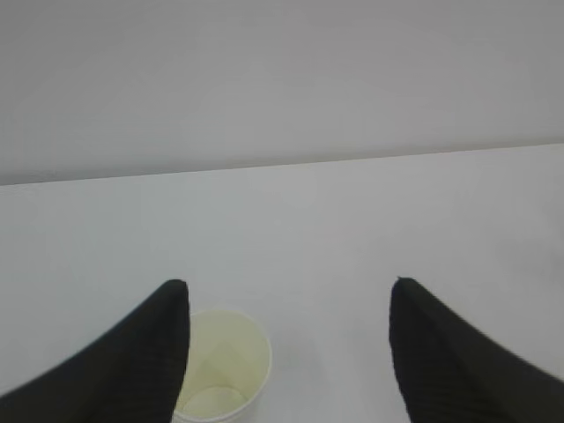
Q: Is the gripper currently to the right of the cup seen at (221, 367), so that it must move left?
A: yep
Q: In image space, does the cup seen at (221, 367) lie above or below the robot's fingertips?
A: below
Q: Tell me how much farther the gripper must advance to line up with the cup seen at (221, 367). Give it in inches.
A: about 5.8 in
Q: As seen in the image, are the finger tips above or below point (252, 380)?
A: above
